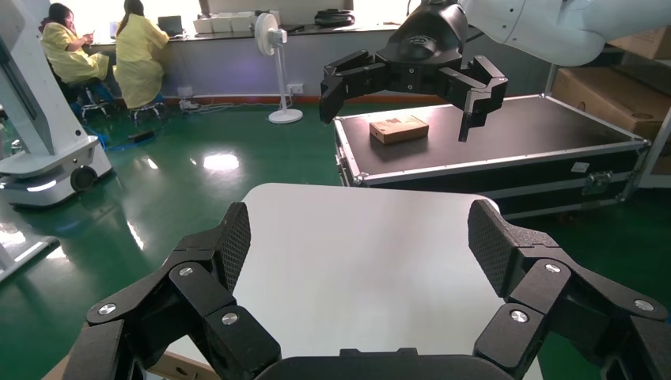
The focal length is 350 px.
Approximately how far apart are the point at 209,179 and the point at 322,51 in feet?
5.695

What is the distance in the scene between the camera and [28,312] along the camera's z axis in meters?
1.543

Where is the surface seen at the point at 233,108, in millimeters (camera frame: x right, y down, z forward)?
(-1097, -913, 3675)

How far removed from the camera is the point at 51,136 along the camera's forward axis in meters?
2.195

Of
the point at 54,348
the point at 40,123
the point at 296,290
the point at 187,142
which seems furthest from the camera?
the point at 187,142

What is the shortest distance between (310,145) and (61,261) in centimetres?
184.1

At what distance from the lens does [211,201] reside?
223.0 cm

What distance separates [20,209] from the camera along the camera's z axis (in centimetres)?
219.4

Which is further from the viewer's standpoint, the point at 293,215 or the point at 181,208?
the point at 181,208

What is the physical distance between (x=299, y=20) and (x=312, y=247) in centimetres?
318.7

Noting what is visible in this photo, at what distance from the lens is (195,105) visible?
371.6 cm

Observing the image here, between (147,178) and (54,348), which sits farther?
(147,178)

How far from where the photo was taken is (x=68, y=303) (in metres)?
1.574

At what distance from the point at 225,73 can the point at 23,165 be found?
198.9 cm

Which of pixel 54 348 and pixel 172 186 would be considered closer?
pixel 54 348

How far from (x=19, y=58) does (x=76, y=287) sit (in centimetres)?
139.1

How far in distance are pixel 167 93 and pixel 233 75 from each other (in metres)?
0.812

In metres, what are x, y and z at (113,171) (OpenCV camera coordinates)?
(-1.709, -0.175, 2.620)

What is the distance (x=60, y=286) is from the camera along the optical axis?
166.1cm

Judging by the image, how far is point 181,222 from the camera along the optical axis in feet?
6.751

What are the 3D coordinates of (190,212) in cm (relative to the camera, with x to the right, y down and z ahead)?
(-90.9, 11.4, 213.7)

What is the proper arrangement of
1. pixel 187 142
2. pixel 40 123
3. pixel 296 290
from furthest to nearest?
pixel 187 142 > pixel 40 123 > pixel 296 290

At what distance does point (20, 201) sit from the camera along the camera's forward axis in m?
2.191
